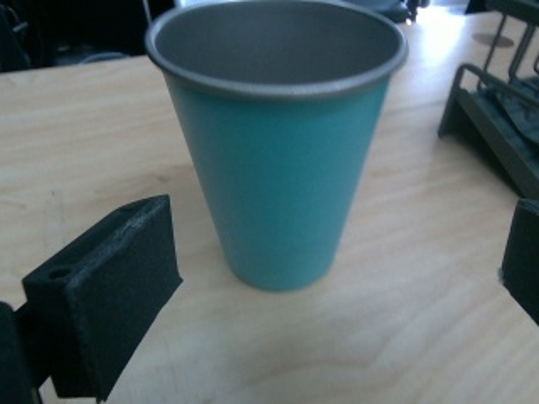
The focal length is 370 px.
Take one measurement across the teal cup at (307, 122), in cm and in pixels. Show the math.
Real size ≈ 7.1 cm
Edges: (194, 165), (386, 92)
Size in pixels = √((386 − 194)² + (165 − 92)²) = 205 px
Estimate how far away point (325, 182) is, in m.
0.127
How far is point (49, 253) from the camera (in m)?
0.189
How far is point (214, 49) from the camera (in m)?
0.148
